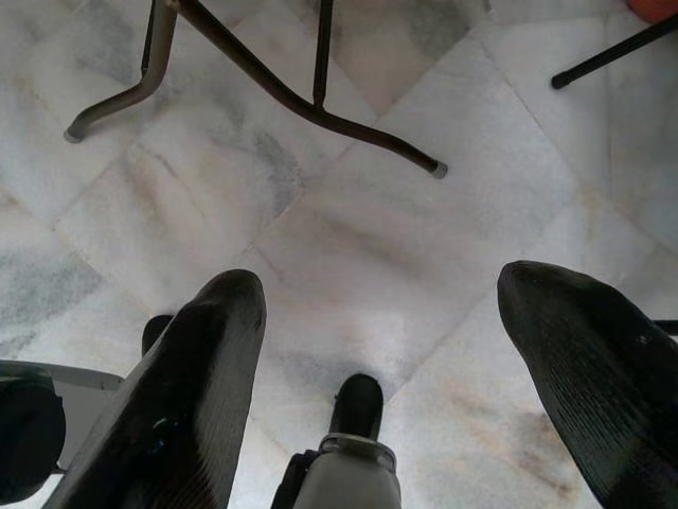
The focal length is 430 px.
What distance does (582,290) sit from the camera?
0.248ft

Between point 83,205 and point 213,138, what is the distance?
9.44 inches

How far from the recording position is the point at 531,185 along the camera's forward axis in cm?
69.4

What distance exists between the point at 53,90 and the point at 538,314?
35.59 inches

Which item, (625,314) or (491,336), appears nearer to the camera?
(625,314)

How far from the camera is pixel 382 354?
64.8cm

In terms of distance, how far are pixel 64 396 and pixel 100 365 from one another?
0.32 metres

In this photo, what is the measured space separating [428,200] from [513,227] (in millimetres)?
141

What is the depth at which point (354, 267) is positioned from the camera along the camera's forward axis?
0.67 metres

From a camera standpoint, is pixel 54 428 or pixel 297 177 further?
pixel 297 177

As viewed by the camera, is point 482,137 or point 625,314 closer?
point 625,314

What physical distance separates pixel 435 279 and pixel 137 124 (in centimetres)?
56.3

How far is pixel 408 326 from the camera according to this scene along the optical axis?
0.65m

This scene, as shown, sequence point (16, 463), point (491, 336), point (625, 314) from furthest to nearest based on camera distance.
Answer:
point (491, 336) → point (16, 463) → point (625, 314)

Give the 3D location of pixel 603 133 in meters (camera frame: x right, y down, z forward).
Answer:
(0.443, -0.201, 0.713)

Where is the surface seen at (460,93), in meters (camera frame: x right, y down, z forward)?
(0.206, -0.271, 0.727)

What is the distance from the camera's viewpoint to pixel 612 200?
2.263 ft

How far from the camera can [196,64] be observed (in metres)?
0.74

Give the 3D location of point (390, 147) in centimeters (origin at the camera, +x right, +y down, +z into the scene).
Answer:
(7.3, -15.1, 61.9)

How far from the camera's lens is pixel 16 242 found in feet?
2.26

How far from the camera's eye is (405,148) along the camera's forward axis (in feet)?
2.06

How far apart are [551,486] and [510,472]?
0.06 meters

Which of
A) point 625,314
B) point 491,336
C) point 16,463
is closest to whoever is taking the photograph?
point 625,314
